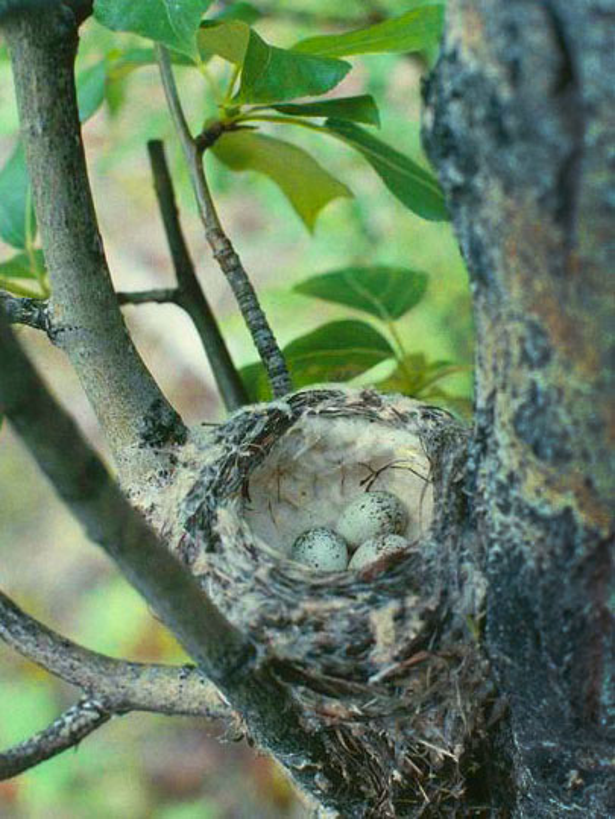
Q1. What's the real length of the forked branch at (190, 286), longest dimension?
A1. 2.8 in

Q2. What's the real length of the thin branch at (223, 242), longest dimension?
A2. 3.3 in

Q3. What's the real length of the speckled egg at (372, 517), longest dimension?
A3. 0.7 in

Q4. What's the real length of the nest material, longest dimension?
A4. 3.5 in

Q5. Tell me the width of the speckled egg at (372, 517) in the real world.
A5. 0.5 in

